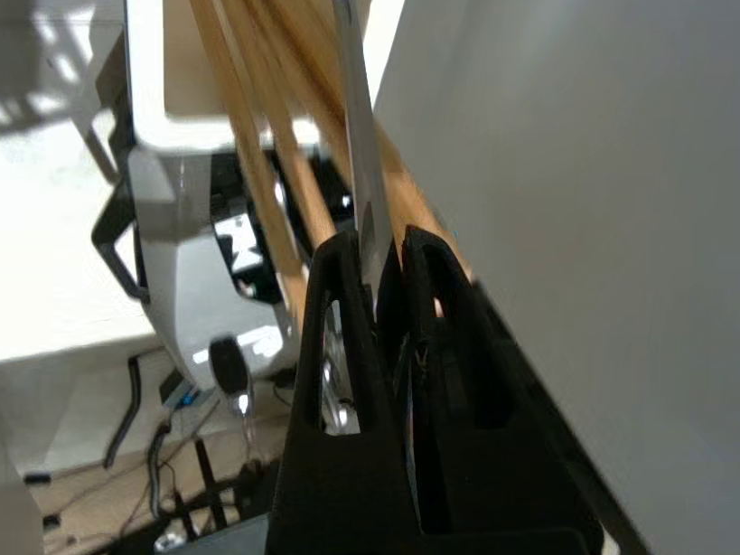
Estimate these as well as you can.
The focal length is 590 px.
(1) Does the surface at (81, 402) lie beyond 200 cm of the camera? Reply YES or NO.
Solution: NO
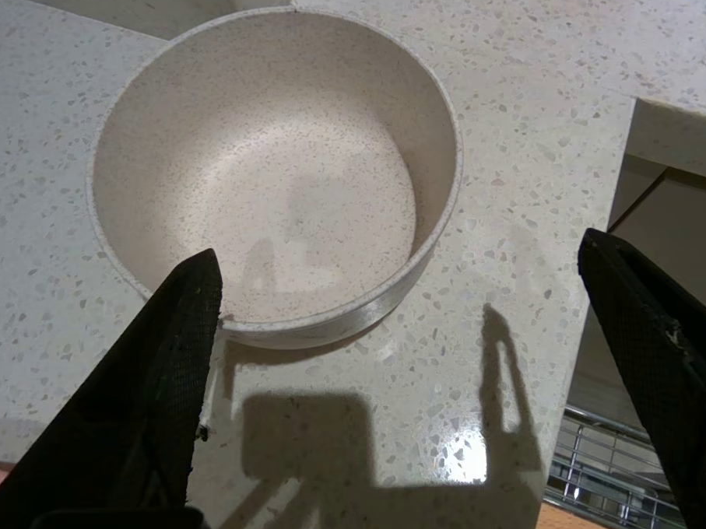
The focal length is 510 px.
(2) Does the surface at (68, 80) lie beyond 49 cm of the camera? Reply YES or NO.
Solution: NO
